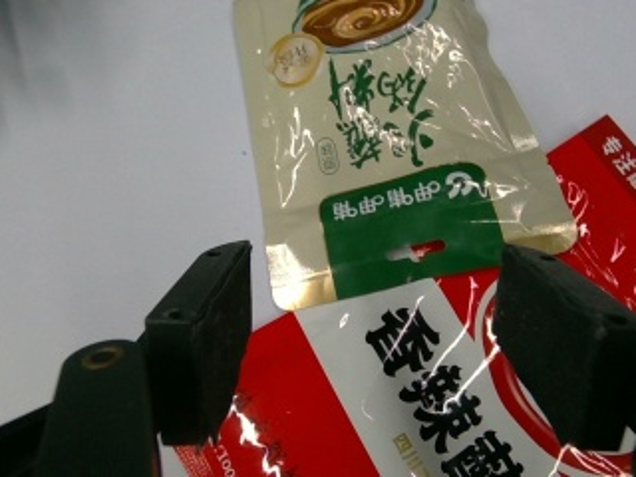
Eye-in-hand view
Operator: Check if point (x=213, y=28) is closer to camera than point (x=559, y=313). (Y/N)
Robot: N
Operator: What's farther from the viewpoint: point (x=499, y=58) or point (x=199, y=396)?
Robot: point (x=499, y=58)
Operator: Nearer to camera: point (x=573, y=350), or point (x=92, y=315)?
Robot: point (x=573, y=350)
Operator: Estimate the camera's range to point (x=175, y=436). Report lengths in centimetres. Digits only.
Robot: 7.0
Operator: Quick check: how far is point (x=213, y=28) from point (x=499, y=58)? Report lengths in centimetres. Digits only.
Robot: 15.3
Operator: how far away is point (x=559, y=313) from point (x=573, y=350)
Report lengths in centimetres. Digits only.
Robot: 0.7
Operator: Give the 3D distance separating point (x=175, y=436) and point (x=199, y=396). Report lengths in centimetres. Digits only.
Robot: 0.8
